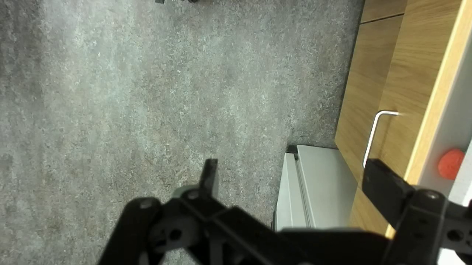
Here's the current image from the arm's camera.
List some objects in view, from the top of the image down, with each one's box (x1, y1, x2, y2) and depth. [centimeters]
- wooden drawer cabinet: [335, 0, 472, 234], 40.9 cm
- white refrigerator: [273, 145, 357, 231], 89.7 cm
- red round object: [438, 148, 465, 180], 45.2 cm

